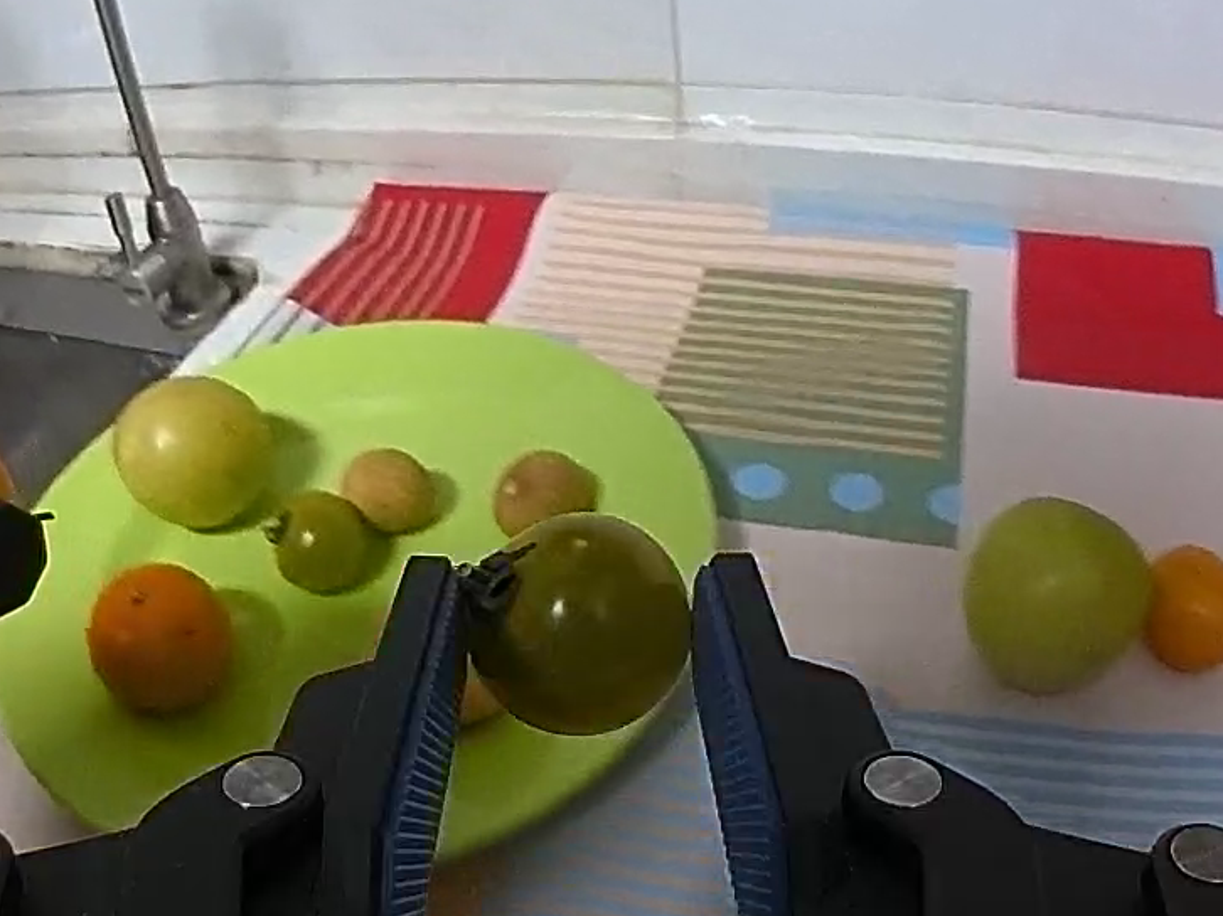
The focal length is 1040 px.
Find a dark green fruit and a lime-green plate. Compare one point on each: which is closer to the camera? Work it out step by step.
Dark green fruit: pixel (576, 623), depth ≈ 11.2 cm
Lime-green plate: pixel (464, 396), depth ≈ 36.0 cm
Depths: 11.2 < 36.0
Closer to the camera: dark green fruit
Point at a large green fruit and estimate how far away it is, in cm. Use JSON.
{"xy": [1053, 578], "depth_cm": 22.6}
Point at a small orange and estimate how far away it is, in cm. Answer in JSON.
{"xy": [1195, 632], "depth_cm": 23.0}
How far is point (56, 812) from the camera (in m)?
0.23
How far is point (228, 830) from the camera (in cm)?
6.6
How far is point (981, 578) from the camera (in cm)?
24.2
